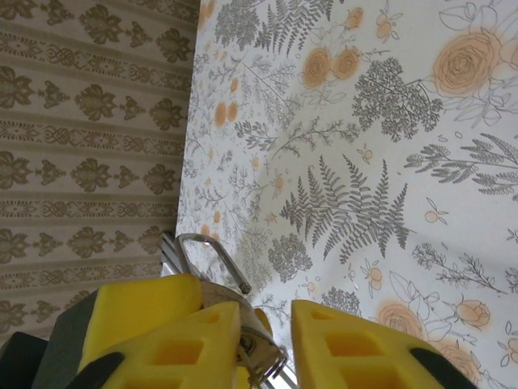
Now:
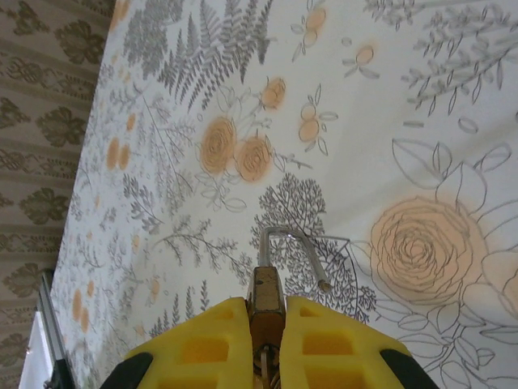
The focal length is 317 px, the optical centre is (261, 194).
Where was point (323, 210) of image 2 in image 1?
[401, 71]
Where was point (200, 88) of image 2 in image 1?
[294, 37]
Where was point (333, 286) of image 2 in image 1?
[414, 110]
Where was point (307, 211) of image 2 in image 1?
[390, 76]
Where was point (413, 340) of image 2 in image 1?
[467, 111]
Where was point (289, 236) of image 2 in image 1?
[380, 96]
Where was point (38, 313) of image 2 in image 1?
[165, 263]
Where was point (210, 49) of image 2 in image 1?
[298, 8]
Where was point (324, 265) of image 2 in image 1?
[407, 101]
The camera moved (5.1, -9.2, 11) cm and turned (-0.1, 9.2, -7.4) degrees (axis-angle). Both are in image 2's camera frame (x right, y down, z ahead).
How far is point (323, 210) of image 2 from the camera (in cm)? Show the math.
Same point in image 1: (401, 71)
Lens distortion: small
With the camera's turn undone = (401, 71) rotated by (0.1, -9.2, 7.4) degrees = (357, 92)
Parallax in y = 92 - 210 = -118 px
Pixels from centre = 92 - 194 = -102 px
Depth = (focal length · move down - pixels from centre · move ahead) / parallax = (317 · (-9.2) - (-102) · 11) / (-118) = (-2916.4 - (-1122)) / (-118) = -1794.4 / (-118) = 15.2 cm
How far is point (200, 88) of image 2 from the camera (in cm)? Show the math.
Same point in image 1: (294, 37)
Lens distortion: small
With the camera's turn undone = (294, 37) rotated by (0.1, -9.2, 7.4) degrees = (263, 40)
Parallax in x = 263 - 200 = 63 px
Pixels from centre = 263 - 261 = 2 px
Depth = (focal length · move right - pixels from centre · move ahead) / parallax = (317 · 5.1 - 2 · 11) / 63 = (1616.7 - 22) / 63 = 1594.7 / 63 = 25.3 cm
